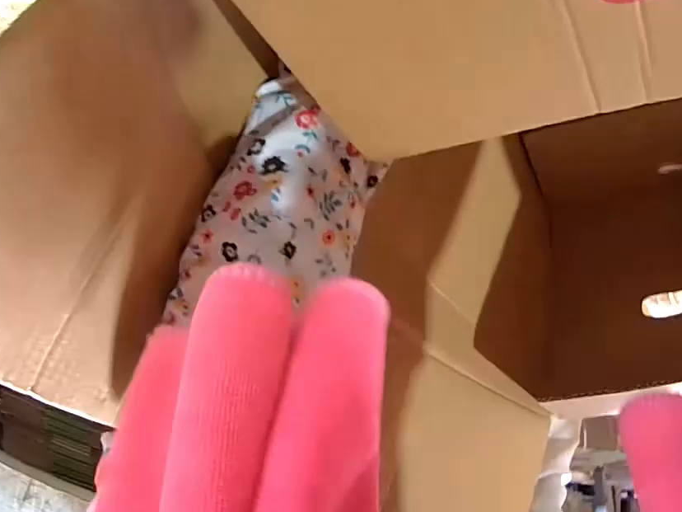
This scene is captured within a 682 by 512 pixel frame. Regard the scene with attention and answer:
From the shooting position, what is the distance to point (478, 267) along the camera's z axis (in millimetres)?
482

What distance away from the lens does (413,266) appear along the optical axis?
0.419 metres

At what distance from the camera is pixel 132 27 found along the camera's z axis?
16.8 cm

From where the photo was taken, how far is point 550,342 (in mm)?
584

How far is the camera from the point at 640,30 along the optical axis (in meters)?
0.137

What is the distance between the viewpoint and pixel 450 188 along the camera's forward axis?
0.460 metres

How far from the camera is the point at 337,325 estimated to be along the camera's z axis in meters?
0.141

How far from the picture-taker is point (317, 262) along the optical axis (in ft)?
0.891

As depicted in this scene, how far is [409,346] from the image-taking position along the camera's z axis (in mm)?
395

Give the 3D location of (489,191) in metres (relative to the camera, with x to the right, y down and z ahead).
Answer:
(0.153, -0.065, 0.506)
